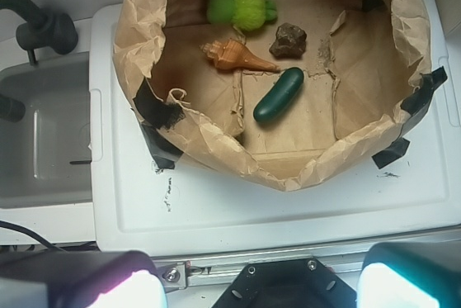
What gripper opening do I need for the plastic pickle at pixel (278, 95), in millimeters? My estimate is 27 millimeters.
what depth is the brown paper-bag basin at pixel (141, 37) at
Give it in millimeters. About 195 millimeters.
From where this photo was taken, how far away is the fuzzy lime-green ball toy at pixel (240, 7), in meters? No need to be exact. I'd estimate 0.27 meters.
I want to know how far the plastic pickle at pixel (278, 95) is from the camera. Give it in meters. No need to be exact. The camera is 0.28 meters from the plastic pickle at pixel (278, 95).
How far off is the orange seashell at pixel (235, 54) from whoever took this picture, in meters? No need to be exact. That's 0.28 meters.
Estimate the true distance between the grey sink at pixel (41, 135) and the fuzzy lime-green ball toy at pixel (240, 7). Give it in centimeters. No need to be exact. Best guess: 27 centimeters.
